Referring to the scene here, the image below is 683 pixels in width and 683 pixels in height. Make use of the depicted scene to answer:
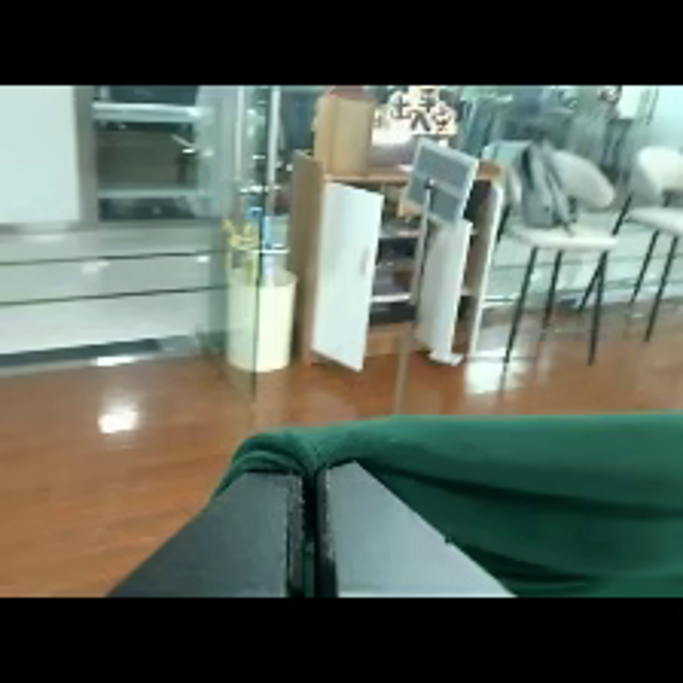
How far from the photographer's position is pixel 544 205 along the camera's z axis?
3.050 meters

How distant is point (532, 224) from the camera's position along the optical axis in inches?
121.38
